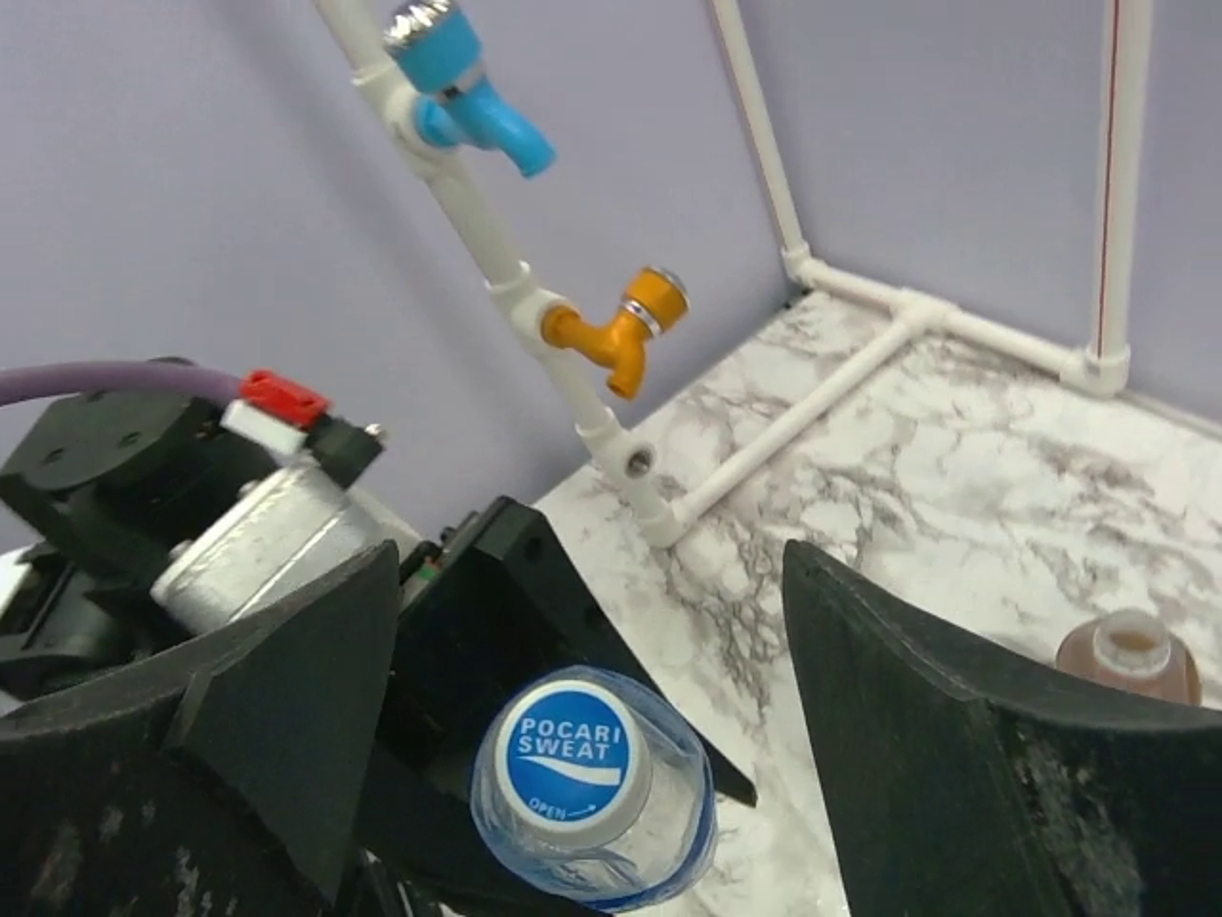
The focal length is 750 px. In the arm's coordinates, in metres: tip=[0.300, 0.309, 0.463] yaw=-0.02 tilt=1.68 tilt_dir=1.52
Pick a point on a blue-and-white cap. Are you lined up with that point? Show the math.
Blue-and-white cap: at (575, 774)
Going straight down, the gripper lands at: (687, 719)
Offset right in the picture ≈ -0.012 m
Offset up in the picture ≈ -0.029 m
Picture right, in the arm's axes = (cos(yaw), sin(yaw)) = (cos(-0.02), sin(-0.02)) = (1.000, -0.020)
Picture up, in the arm's axes = (-sin(yaw), cos(yaw)) = (0.020, 1.000)
Move = offset right × picture right + offset up × picture up = -0.012 × (1.000, -0.020) + (-0.029) × (0.020, 1.000) = (-0.013, -0.029) m
Target = tip + move = (0.300, 0.309) + (-0.013, -0.029) = (0.287, 0.280) m
Distance to move = √((-0.013)² + (-0.029)²) = 0.032 m
Lined up (within 0.02 m)? 0.032 ≥ 0.02, so no
